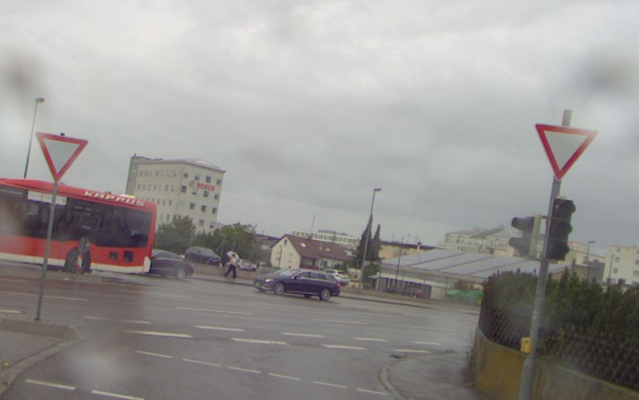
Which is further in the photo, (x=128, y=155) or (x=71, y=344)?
(x=128, y=155)

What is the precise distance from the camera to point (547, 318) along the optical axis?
11.3 metres

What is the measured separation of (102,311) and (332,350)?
17.8ft

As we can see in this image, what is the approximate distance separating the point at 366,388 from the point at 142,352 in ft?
12.0

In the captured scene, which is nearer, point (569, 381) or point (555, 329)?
point (569, 381)

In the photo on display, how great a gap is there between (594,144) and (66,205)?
19810 mm

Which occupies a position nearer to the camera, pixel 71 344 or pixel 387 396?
pixel 71 344

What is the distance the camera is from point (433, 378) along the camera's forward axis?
14.3m

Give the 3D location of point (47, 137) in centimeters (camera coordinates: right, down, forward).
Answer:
(-430, -96, 1085)

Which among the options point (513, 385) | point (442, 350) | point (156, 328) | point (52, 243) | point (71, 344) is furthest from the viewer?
point (52, 243)

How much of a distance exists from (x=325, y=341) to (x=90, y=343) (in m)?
8.78

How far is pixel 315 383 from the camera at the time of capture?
433 inches

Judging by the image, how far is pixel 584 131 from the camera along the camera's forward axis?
34.1 feet

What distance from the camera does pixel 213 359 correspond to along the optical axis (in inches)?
447

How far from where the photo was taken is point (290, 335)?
18228 millimetres

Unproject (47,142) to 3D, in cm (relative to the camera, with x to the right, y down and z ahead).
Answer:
(-430, -88, 1084)

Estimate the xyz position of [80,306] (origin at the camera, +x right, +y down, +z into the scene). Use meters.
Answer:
(-5.59, 2.39, 15.90)

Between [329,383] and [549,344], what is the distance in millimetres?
3368

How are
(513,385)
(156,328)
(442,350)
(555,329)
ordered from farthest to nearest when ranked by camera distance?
(442,350)
(156,328)
(513,385)
(555,329)

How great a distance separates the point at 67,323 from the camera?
11.0 m

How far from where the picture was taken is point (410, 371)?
586 inches

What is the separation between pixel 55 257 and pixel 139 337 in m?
14.0

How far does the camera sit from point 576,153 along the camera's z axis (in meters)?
10.3
